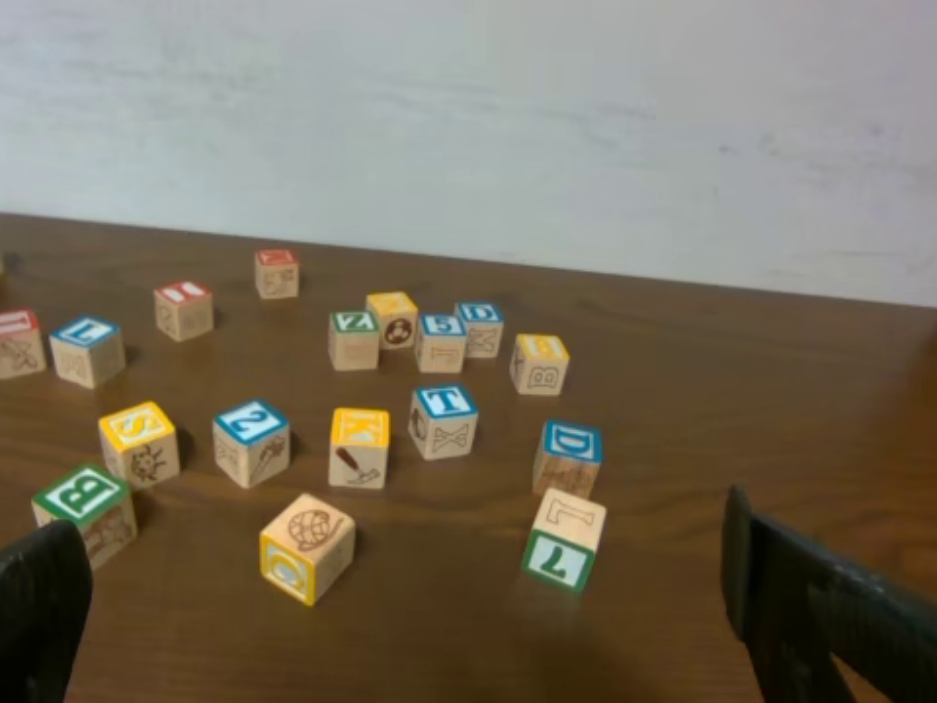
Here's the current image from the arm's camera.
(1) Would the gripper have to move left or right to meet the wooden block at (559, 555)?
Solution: right
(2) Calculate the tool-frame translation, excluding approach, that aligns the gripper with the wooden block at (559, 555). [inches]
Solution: right 2.8 inches; down 5.4 inches
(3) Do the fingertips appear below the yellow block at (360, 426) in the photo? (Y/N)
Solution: Y
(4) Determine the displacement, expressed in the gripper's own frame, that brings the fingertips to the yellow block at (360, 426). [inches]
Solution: left 0.9 inches; down 4.2 inches; forward 8.5 inches
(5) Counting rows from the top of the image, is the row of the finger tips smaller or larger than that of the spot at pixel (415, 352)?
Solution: larger
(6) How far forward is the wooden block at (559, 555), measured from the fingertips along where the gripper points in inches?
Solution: ~6.1 inches
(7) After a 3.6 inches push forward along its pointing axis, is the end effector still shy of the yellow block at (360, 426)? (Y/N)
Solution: Y
